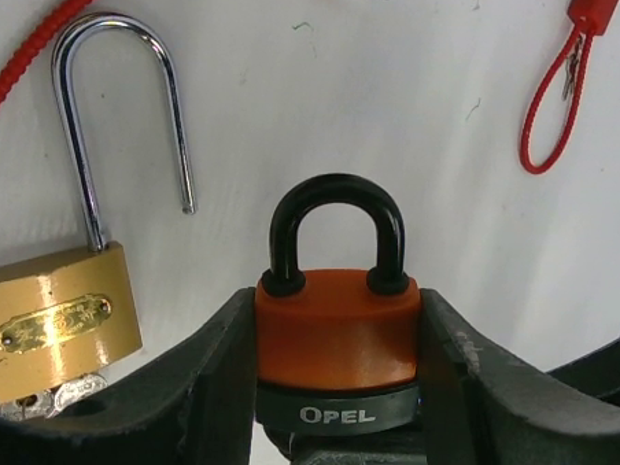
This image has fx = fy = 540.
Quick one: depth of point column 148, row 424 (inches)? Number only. 2.6
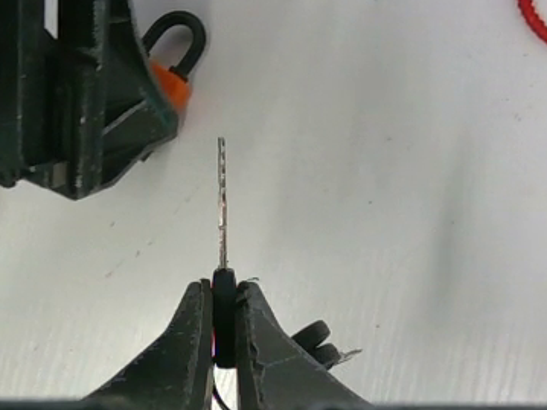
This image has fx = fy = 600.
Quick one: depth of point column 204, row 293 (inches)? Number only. 5.2
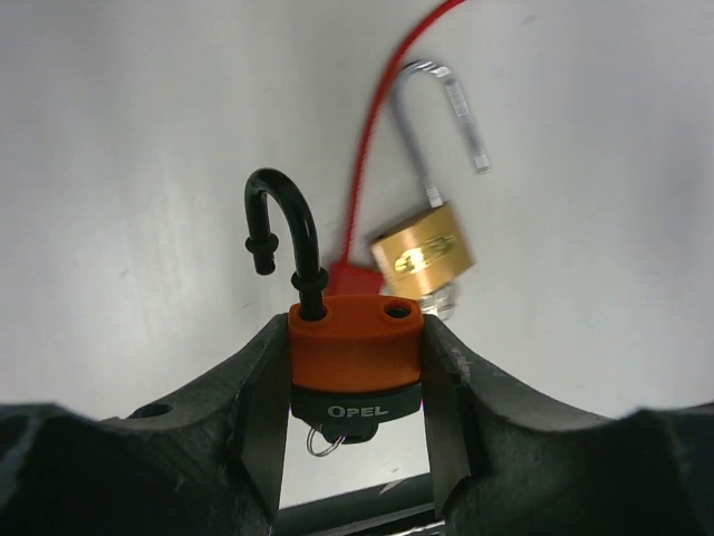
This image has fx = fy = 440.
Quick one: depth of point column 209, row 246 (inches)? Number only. 9.7
